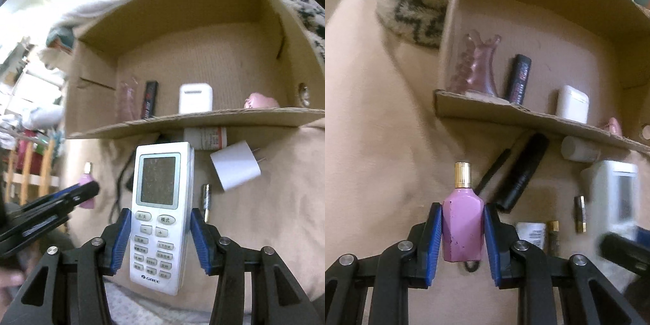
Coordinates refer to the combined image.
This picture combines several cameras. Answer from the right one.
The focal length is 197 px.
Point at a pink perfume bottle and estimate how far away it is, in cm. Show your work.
Pixel: (462, 227)
Edges: (442, 212), (483, 212)
Size in the image = 483 - 442 = 41 px
Physical size: about 2.4 cm
Depth = focal length * physical size / size in the image = 197 * 2.4 / 41 = 11.5 cm
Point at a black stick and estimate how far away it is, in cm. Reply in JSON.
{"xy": [524, 171], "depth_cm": 17.5}
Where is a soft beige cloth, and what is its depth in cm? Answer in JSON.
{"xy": [353, 131], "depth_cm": 16.5}
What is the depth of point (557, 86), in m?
0.204
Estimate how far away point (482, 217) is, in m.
0.108
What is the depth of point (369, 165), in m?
0.161
